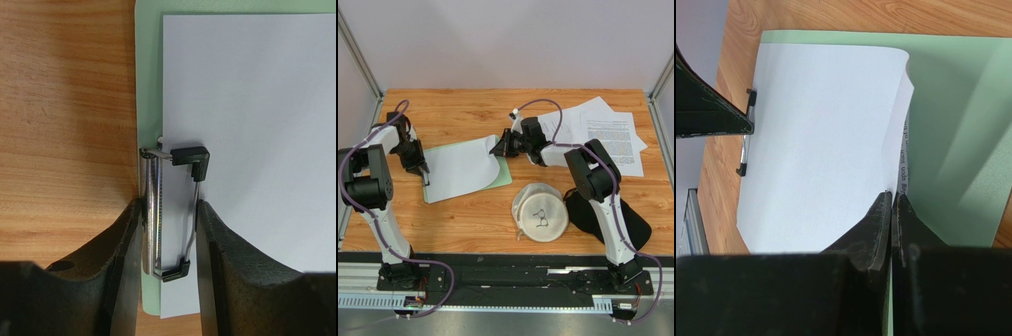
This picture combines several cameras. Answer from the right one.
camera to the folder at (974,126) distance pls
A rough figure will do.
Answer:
roughly 0.12 metres
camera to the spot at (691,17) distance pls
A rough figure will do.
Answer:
roughly 0.50 metres
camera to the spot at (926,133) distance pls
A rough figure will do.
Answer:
roughly 0.14 metres
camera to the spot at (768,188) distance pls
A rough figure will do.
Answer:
roughly 0.31 metres
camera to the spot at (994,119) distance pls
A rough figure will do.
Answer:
roughly 0.11 metres
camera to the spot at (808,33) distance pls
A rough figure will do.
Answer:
roughly 0.25 metres
